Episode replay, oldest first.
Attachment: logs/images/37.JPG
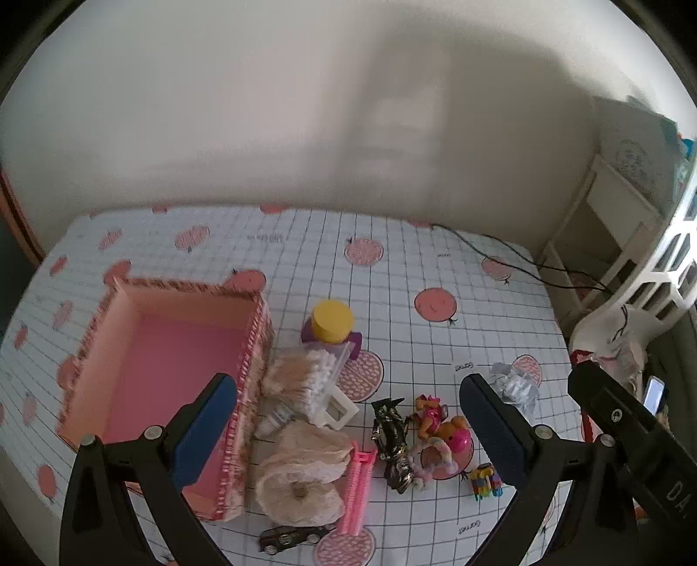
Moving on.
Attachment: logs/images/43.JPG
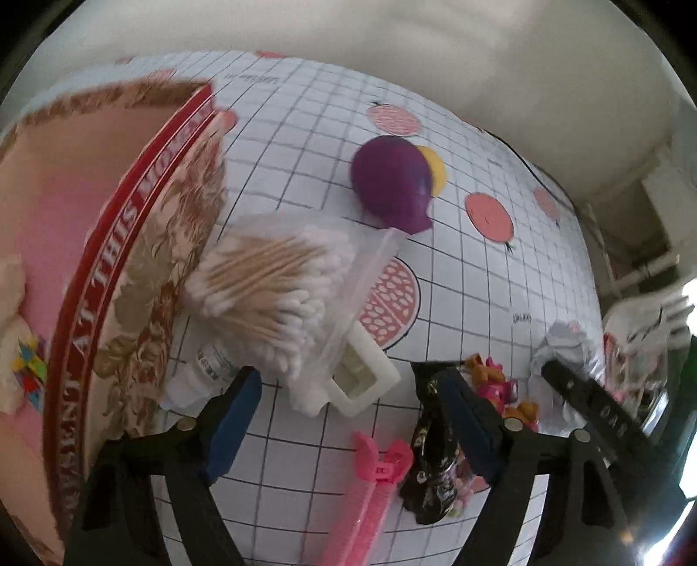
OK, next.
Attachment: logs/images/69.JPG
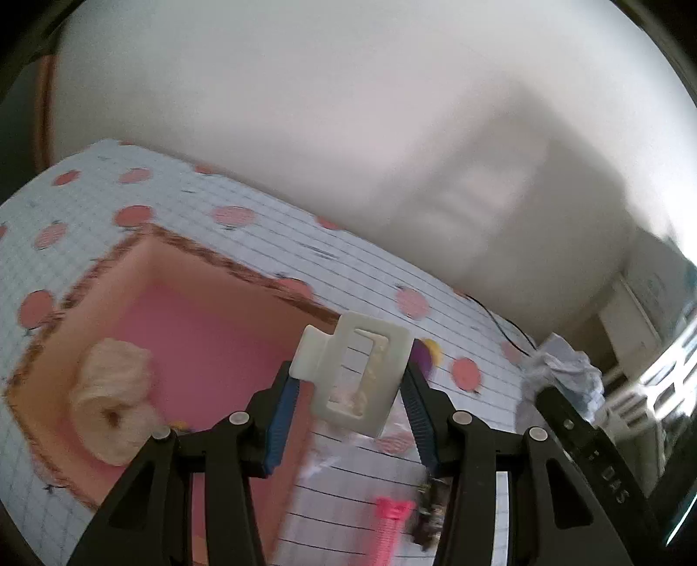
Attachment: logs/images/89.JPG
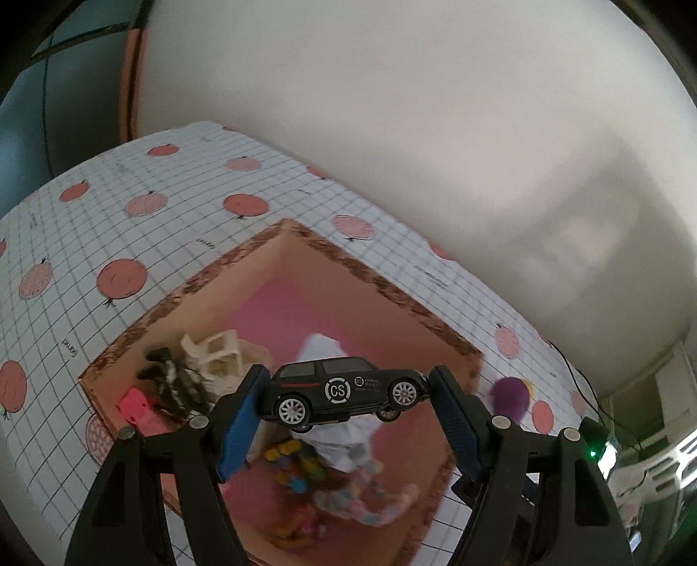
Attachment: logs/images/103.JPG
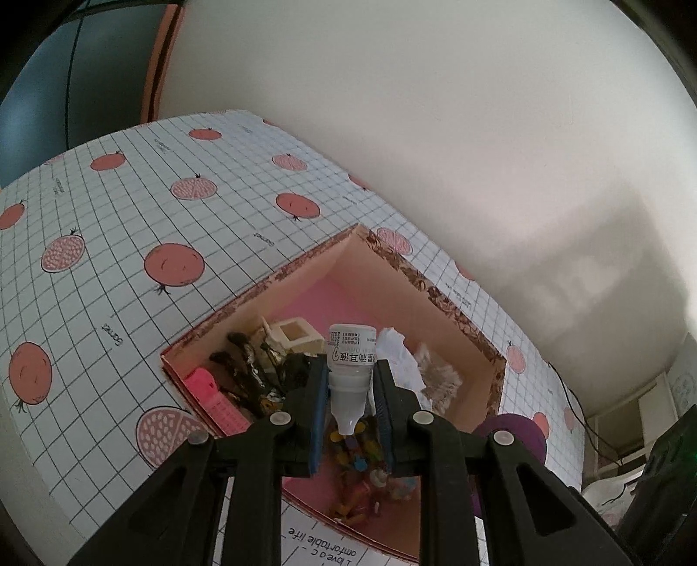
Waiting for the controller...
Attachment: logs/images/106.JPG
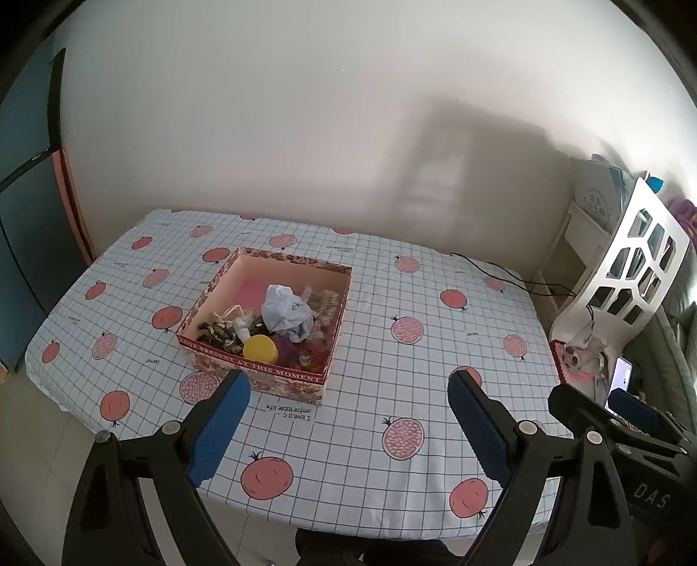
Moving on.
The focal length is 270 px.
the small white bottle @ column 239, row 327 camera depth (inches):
15.6
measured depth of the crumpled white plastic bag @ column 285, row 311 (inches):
16.5
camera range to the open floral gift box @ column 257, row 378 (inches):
13.8
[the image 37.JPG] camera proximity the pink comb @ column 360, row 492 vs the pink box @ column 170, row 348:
pink comb
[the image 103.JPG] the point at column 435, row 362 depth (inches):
11.6
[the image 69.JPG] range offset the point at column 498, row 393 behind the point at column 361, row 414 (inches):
10.9
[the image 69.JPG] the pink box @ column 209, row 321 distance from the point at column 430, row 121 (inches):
17.9
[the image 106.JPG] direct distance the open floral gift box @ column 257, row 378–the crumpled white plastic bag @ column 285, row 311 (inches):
4.6
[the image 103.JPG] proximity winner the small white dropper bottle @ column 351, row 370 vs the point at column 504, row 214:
small white dropper bottle @ column 351, row 370
